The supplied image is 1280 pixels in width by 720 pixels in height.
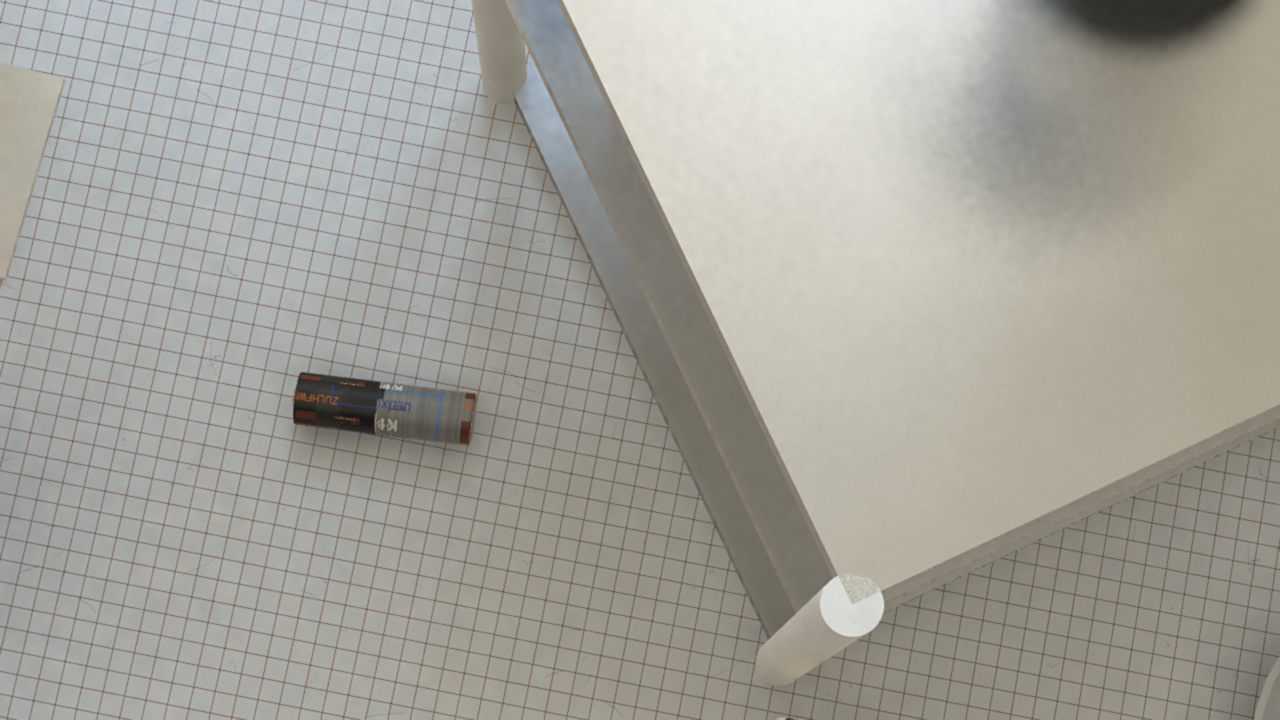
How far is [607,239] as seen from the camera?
103.4cm

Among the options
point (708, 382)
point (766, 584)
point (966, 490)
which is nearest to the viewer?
point (966, 490)

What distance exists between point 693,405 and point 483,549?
0.330ft

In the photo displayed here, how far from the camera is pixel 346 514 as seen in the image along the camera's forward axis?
1.026m

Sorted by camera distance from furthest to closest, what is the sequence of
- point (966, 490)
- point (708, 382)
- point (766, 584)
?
point (766, 584) > point (708, 382) > point (966, 490)

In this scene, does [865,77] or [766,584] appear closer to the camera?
[865,77]

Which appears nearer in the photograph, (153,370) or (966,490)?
(966,490)

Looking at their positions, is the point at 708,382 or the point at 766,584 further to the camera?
the point at 766,584

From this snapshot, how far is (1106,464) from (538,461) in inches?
12.93

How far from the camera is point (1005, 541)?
0.883 meters

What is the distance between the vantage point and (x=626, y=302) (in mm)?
1030

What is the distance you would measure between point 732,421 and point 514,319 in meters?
0.177

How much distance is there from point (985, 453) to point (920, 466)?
19 millimetres

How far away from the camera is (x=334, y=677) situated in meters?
1.014

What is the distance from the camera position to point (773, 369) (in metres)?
0.757

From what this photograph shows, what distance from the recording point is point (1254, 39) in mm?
778

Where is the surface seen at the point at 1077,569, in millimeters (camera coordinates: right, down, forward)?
(173, 83, 1029)

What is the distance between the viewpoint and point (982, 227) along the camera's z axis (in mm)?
766

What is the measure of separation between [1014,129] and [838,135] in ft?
0.172

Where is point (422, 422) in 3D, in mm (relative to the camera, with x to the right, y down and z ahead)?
(-85, 24, 1013)

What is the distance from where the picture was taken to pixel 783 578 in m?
0.880

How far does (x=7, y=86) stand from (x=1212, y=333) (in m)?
0.523

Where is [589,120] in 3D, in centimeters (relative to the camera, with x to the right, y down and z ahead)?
(-1.8, -8.4, 90.6)
